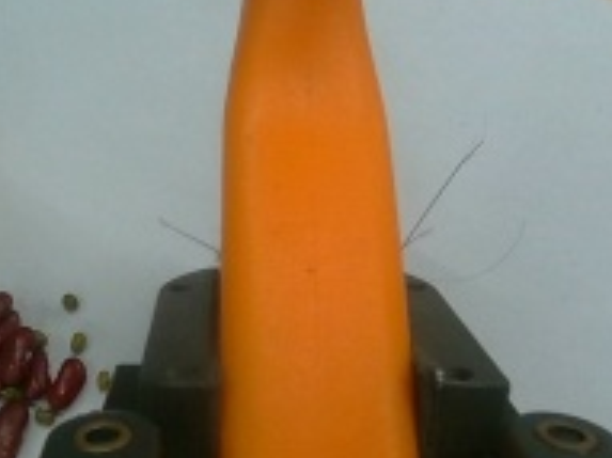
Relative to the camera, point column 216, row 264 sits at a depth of 20.5 cm.
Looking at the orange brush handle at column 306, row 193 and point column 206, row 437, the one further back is the orange brush handle at column 306, row 193.
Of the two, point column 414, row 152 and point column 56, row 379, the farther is point column 414, row 152.
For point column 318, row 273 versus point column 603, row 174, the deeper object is point column 603, row 174.
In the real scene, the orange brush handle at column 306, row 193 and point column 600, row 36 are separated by 22.8 cm, point to point.
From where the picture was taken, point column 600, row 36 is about 28.4 cm away.
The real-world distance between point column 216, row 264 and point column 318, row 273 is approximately 11.9 cm.
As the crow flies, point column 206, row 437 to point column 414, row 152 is 17.7 cm.
